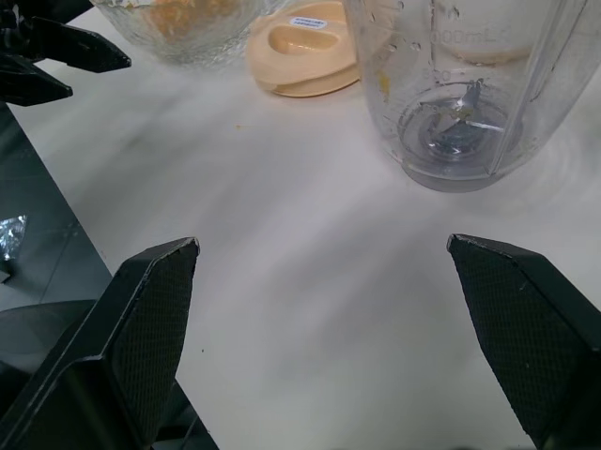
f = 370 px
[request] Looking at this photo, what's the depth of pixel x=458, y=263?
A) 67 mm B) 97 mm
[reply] B) 97 mm
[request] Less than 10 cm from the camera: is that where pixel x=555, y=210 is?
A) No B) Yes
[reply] A) No
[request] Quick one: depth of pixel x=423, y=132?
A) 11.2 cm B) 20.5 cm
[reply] B) 20.5 cm
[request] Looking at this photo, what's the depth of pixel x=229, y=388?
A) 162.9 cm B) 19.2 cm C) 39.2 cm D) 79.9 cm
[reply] B) 19.2 cm
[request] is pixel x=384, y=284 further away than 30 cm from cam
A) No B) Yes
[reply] A) No
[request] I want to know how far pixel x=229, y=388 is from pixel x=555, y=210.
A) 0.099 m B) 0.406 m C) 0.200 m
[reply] C) 0.200 m
